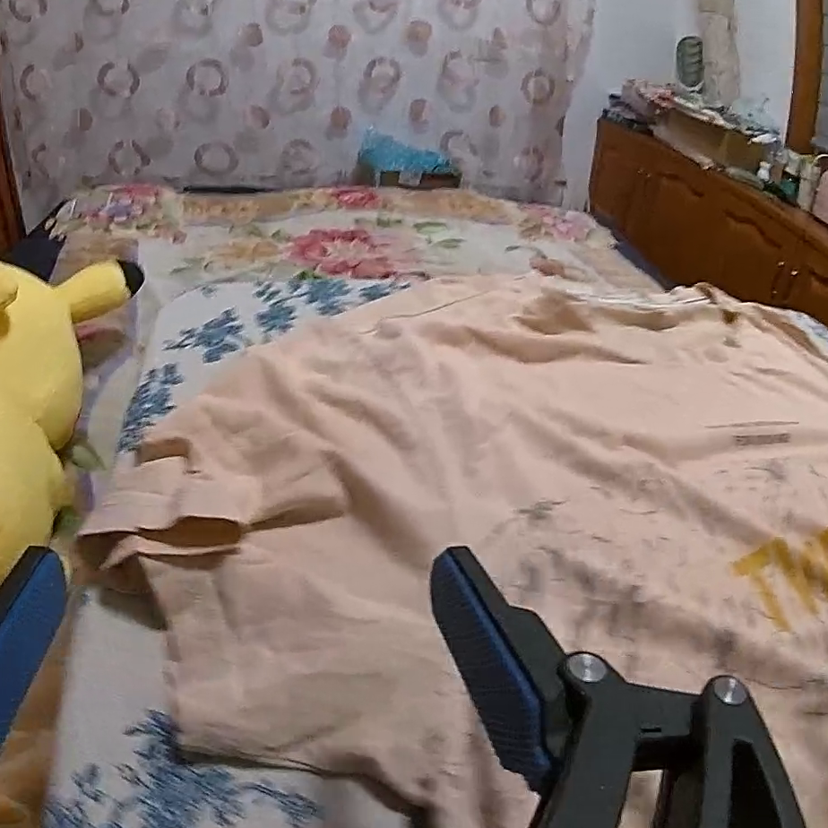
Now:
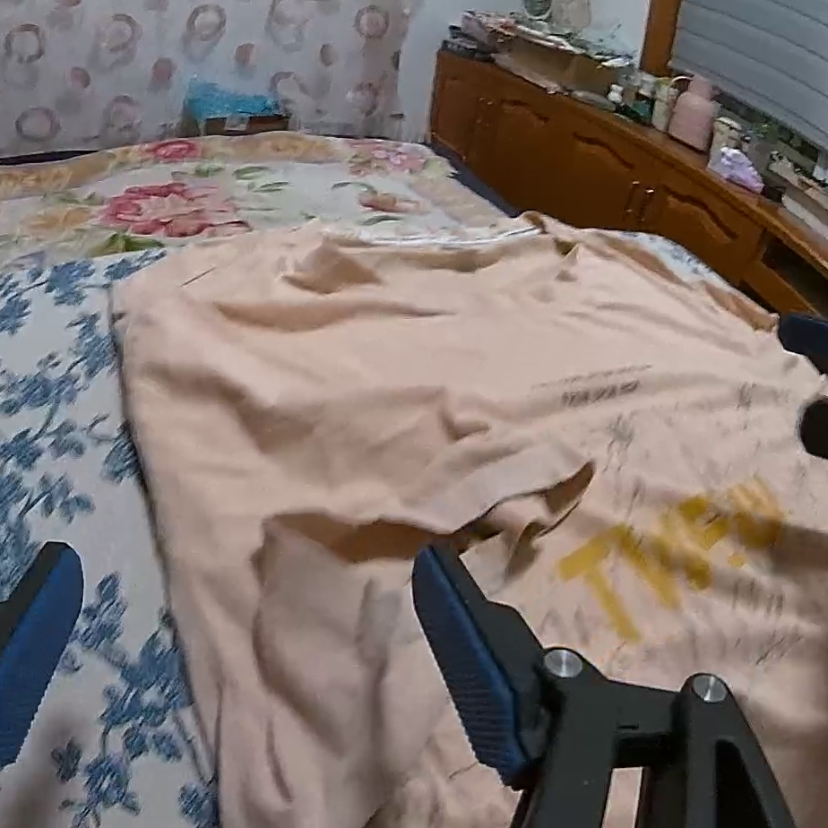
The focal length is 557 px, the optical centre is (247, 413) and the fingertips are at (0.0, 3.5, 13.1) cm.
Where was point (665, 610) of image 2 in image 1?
[806, 612]
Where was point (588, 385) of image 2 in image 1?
[752, 431]
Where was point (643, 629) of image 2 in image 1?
[792, 623]
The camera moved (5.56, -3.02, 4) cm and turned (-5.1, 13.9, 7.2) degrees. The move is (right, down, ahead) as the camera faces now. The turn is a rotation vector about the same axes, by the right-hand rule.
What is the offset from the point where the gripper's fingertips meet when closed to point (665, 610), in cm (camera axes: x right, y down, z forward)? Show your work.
Same point in image 1: (806, 612)
Lens distortion: large, but it has little effect on this depth
Corrected for the turn = (806, 612) rotated by (5.1, -13.9, -7.2) degrees = (590, 478)
Shift in y = 478 - 610 = -132 px
Pixels from centre = 478 - 413 = 65 px
Depth = (focal length * move down - pixels from centre * move ahead) / shift = (557 * (-3.02) - 65 * 4) / (-132) = (-1682.14 - 260) / (-132) = -1942.14 / (-132) = 14.7 cm
Right of the camera: about 14.9 cm
Down from the camera: about 7.0 cm
From the fingertips = (right, down, depth) - fingertips = (14.9, 7.0, 14.7) - (0.0, 3.5, 13.1) = (14.9, 3.5, 1.6) cm
If I closed now, would that point be between the fingertips? no
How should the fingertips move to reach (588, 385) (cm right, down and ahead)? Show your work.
Same point in image 1: (752, 431)
Lens distortion: too large to triangulate
Estimated depth: about 24.1 cm
Right of the camera: about 17.1 cm
Down from the camera: about -1.4 cm
From the fingertips = (right, down, depth) - fingertips = (17.1, -1.4, 24.1) - (0.0, 3.5, 13.1) = (17.1, -4.9, 11.0) cm
If I closed now, would that point be between the fingertips? no
